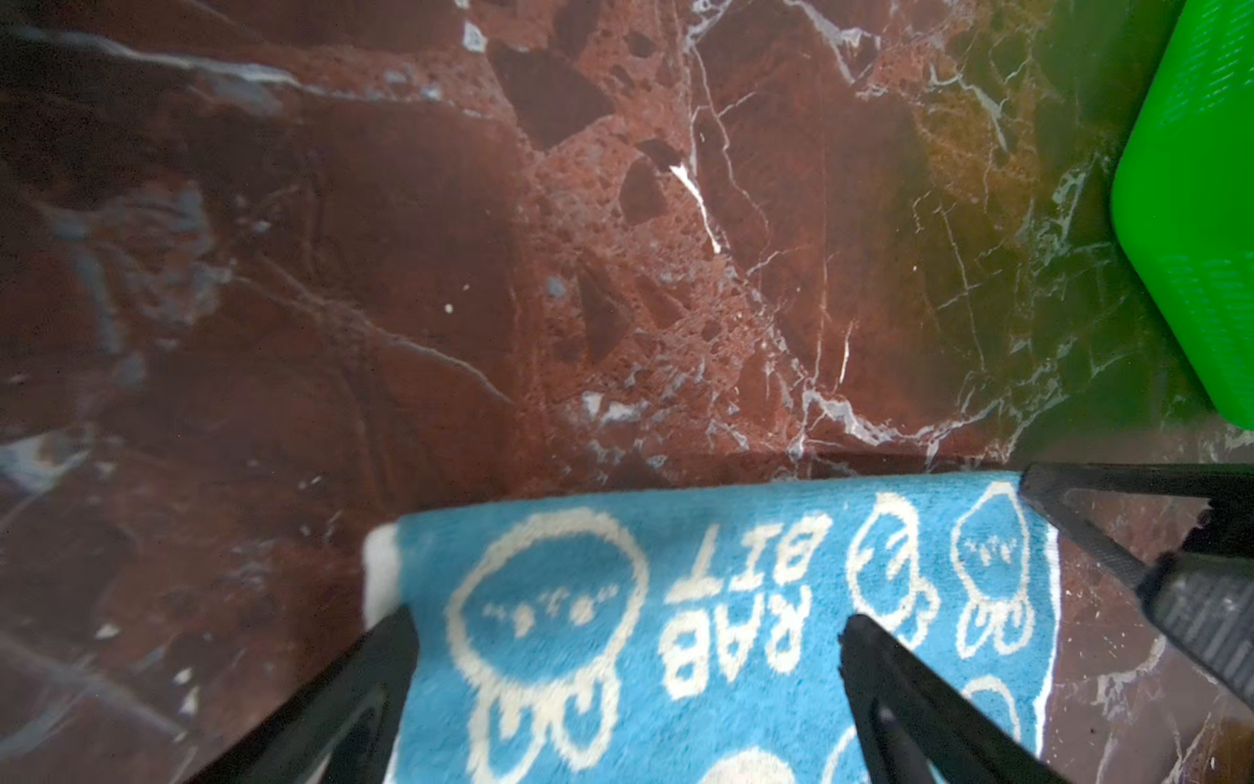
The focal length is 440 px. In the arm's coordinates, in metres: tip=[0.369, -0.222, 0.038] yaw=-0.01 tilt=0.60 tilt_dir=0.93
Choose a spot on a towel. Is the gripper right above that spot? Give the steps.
Towel: pixel (629, 624)
Where the gripper would land: (588, 600)
Offset right in the image: about 0.012 m
Offset up in the image: about -0.008 m
Image right, in the arm's axes = (cos(yaw), sin(yaw)) = (cos(-0.01), sin(-0.01)) = (1.000, -0.010)
Image up, in the arm's axes = (-sin(yaw), cos(yaw)) = (0.010, 1.000)
Move = offset right * image right + offset up * image up = 0.012 * (1.000, -0.010) + (-0.008) * (0.010, 1.000) = (0.012, -0.008) m
Goal = tip + move = (0.369, -0.222) + (0.012, -0.008) = (0.381, -0.230) m
Length of the move = sqrt(0.012^2 + (-0.008)^2) = 0.014 m
Lined up (within 0.02 m)? 0.014 < 0.02, so yes
